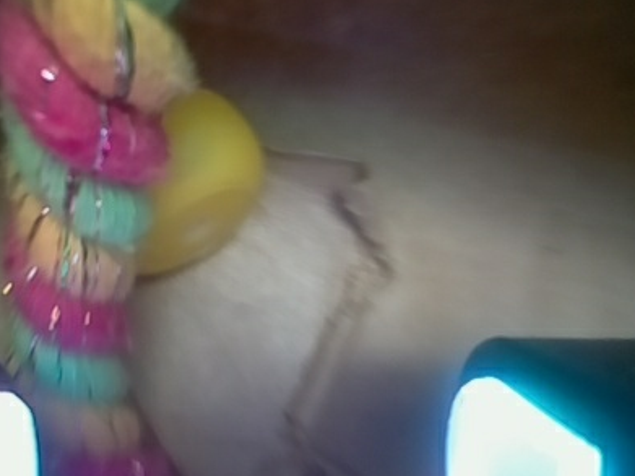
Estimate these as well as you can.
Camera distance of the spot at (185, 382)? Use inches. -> 3.9 inches
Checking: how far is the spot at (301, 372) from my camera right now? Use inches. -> 4.1 inches
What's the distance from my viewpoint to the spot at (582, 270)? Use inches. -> 4.5 inches
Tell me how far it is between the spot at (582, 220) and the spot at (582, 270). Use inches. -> 0.4 inches
